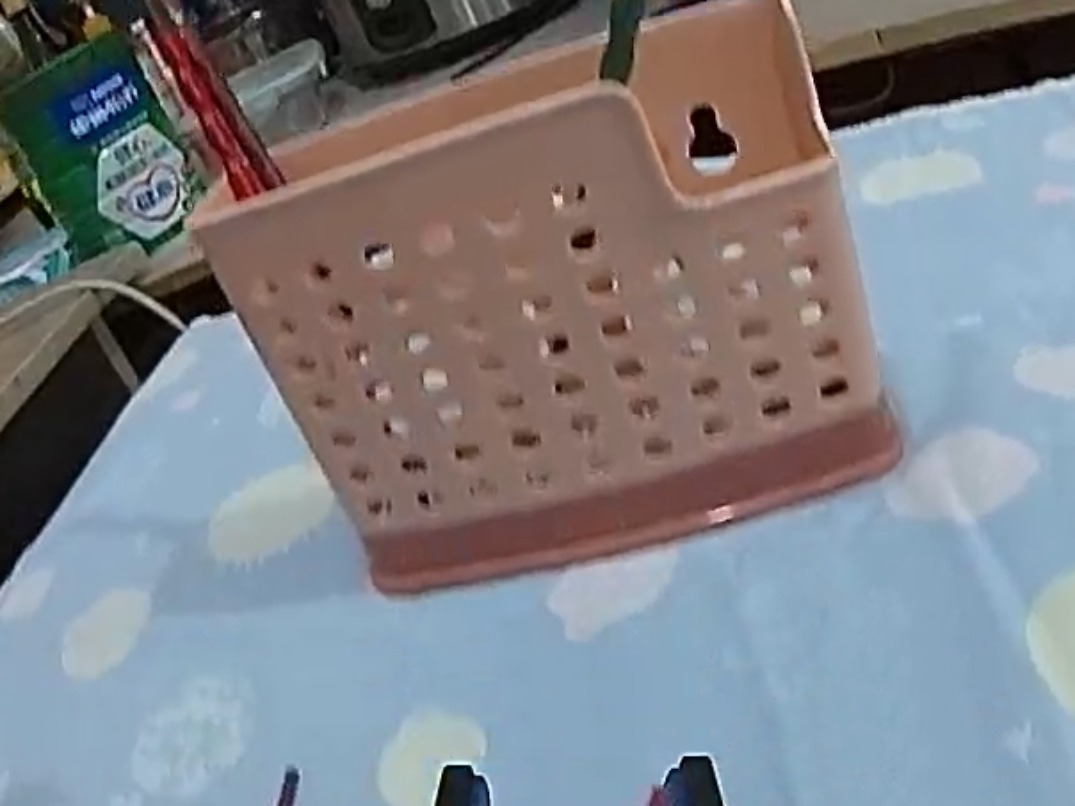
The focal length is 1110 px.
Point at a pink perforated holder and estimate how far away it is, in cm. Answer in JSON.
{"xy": [540, 331], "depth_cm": 31.2}
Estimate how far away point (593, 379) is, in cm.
32.2
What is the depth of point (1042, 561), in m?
0.283
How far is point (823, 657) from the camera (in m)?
0.288
